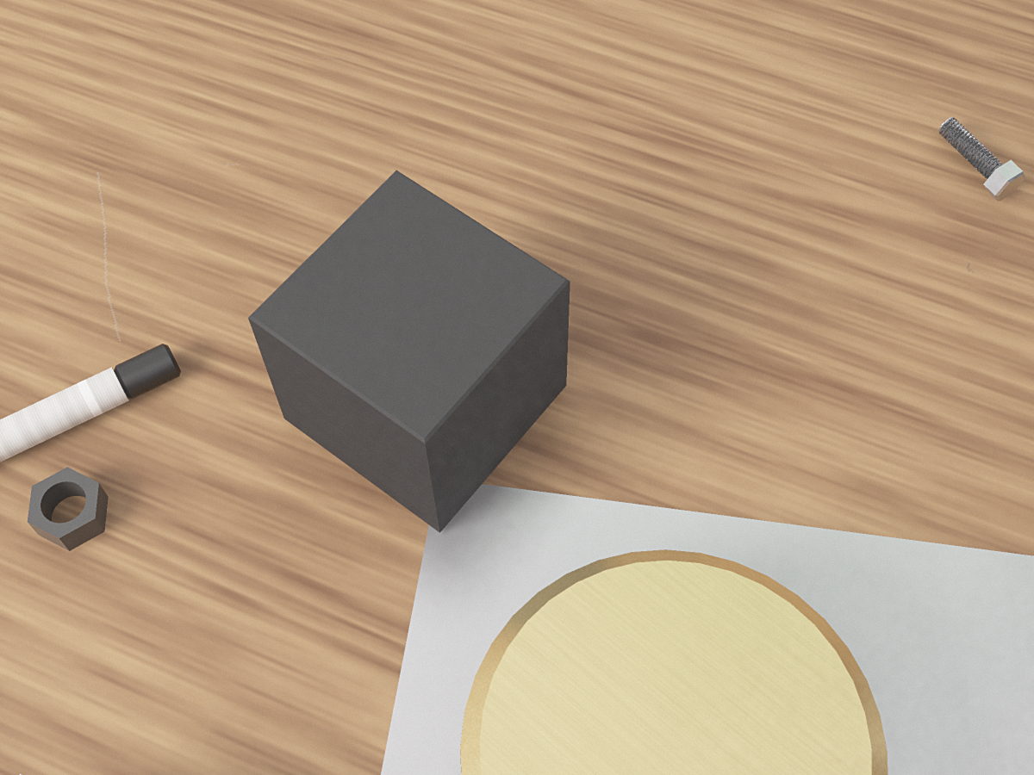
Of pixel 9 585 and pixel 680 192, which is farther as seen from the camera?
pixel 680 192

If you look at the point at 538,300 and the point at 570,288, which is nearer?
the point at 538,300

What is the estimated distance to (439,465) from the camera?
30.5 centimetres

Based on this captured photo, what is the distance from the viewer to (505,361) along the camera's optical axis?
0.992ft

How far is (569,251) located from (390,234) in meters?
0.073

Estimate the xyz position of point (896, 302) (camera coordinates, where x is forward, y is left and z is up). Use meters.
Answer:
(0.364, -0.099, 0.022)

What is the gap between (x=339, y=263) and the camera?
1.018 ft

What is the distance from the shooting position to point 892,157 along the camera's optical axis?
386mm

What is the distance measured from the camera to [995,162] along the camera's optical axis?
37.5 centimetres

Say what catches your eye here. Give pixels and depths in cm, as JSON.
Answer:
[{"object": "block", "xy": [416, 347], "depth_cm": 30.0}]

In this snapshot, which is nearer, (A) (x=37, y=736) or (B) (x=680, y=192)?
(A) (x=37, y=736)

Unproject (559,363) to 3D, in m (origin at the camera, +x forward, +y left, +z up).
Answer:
(0.336, -0.010, 0.006)

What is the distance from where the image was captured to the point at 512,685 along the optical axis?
0.280 m

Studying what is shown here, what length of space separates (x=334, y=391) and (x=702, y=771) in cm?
11.1

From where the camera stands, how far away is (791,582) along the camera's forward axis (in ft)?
1.071

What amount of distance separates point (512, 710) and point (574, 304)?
0.124 m

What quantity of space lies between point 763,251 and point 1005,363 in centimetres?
6.8

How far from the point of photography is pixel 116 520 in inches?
13.31
